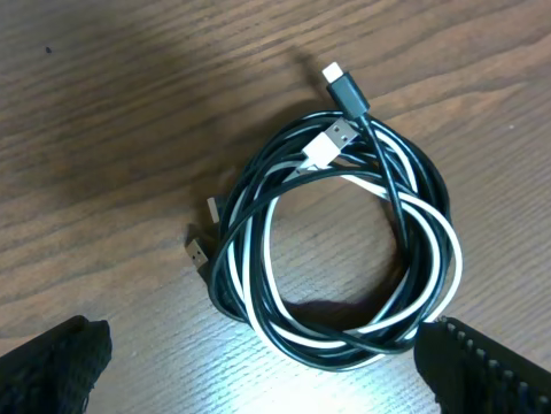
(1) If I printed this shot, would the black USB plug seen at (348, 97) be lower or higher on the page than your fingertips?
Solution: In the shot, the black USB plug seen at (348, 97) appears higher than the fingertips.
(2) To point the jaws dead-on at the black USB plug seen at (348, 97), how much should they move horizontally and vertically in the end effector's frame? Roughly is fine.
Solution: Aligning the claw with the black USB plug seen at (348, 97) in the gripper's frame takes 4 centimeters to the right and 4 centimeters up.
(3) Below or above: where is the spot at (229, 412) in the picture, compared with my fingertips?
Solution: The spot at (229, 412) appears below the fingertips in the picture.
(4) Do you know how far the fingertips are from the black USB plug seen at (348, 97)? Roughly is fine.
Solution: Right now, the black USB plug seen at (348, 97) is 12 centimeters from the gripper tips.
